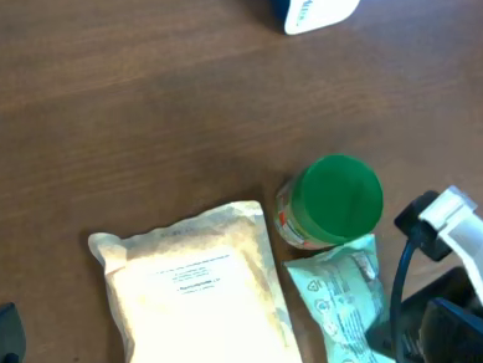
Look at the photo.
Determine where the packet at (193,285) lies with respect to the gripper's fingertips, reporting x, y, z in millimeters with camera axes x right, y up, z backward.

[-25, -50, -230]

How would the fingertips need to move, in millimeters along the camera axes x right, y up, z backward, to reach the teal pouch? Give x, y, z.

[94, -45, -240]

